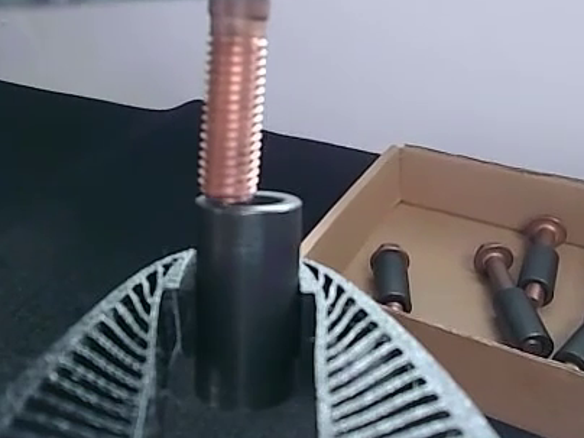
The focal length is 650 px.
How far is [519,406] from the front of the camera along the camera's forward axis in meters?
0.271

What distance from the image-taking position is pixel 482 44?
1.406 ft

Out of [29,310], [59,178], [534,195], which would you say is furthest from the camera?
[59,178]

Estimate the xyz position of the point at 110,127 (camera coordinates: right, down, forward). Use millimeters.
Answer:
(-148, -74, 527)

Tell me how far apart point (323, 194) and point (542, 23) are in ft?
0.568

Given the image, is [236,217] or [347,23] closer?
[236,217]

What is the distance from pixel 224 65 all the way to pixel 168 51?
0.448 meters

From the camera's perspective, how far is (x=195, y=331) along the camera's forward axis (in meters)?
0.123

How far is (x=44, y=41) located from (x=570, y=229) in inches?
18.48

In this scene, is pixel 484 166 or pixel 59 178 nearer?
pixel 484 166

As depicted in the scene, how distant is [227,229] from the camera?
0.116 meters

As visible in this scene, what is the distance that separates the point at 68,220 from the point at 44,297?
7.6 cm

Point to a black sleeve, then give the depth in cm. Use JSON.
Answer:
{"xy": [243, 298], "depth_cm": 11.8}

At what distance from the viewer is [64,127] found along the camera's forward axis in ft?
1.732

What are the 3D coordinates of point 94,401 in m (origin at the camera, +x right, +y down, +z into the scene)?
(-0.027, 0.025, 0.092)

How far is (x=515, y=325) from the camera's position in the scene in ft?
1.007

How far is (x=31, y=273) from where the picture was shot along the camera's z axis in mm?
359

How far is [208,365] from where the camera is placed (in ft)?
0.399
